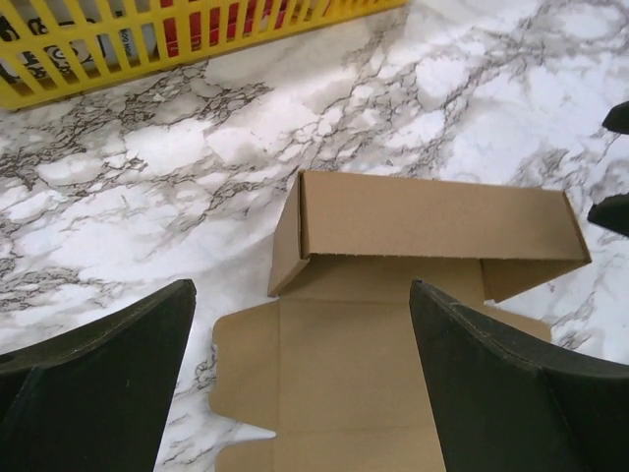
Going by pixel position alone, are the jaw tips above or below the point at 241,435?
Above.

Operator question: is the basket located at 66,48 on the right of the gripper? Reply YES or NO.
NO.

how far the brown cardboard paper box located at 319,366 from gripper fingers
14.1cm.

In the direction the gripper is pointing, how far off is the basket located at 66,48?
15.5cm.

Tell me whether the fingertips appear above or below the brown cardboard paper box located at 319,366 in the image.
Above.

